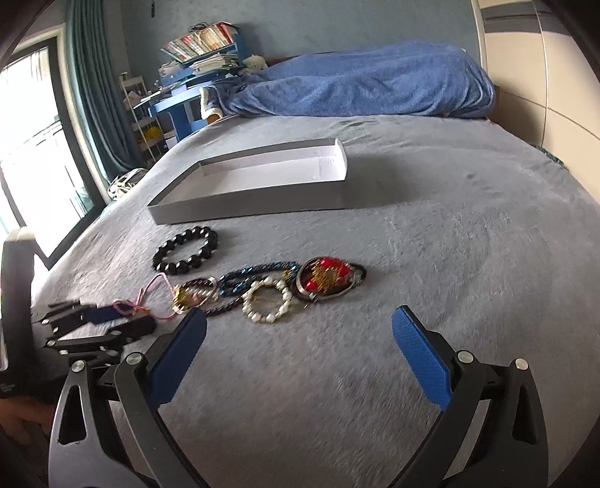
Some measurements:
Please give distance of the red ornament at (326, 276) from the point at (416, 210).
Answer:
15.2cm.
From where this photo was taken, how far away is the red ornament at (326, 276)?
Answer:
17.9cm.
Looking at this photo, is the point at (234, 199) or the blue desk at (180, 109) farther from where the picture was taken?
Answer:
The blue desk at (180, 109).
